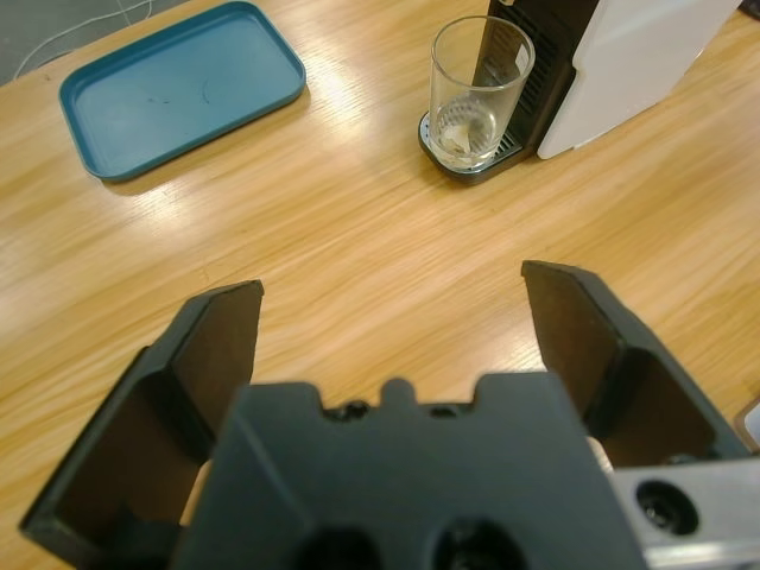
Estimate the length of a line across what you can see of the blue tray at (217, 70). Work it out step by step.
True span ≈ 24.2 cm
Opposite edges: (74, 138), (283, 38)
Apparent span = sqrt((283 - 74)^2 + (138 - 38)^2) = 232 px
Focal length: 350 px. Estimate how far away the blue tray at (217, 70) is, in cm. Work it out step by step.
Distance = focal length * true span / apparent span = 350 * 24.2 / 232 = 36.5 cm
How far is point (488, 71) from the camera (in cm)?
29.6
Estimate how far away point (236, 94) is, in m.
0.371
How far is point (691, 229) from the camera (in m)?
0.326
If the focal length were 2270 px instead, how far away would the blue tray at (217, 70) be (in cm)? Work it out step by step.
Distance = focal length * true span / apparent span = 2270 * 24.2 / 232 = 236.8 cm
